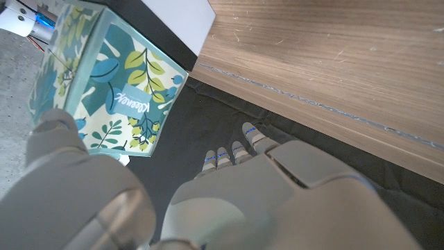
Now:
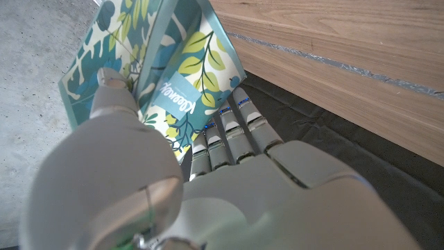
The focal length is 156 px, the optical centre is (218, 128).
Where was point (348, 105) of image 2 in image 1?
[280, 108]
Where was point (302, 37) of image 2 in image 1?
[229, 66]
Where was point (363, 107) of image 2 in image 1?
[289, 110]
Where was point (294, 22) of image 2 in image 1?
[219, 57]
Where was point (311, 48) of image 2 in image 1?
[239, 73]
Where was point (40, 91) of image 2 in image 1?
out of view
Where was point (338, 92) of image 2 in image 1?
[270, 100]
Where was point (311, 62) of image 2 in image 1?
[243, 81]
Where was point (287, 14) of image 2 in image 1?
[212, 51]
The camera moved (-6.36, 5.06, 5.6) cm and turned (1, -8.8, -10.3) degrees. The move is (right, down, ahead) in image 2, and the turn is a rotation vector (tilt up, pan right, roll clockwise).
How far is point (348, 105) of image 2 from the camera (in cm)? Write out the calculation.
Same point in image 1: (280, 108)
Lens distortion: small
With the camera's turn undone = (280, 108) rotated by (-1, 8.8, 10.3) degrees = (312, 124)
Disparity in x = 312 − 348 = -36 px
Pixels from centre = 312 − 218 = 94 px
Depth = (focal length × move right − pixels from centre × move ahead) / disparity = (156 × (-6.36) − 94 × 5.6) / (-36) = (-992.16 − 526.4) / (-36) = -1518.56 / (-36) = 42.2 cm
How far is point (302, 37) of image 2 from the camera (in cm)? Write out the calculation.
Same point in image 1: (229, 66)
Lens distortion: small, but non-square pixels can throw off triangulation
Depth by eye ≈ 32.0 cm
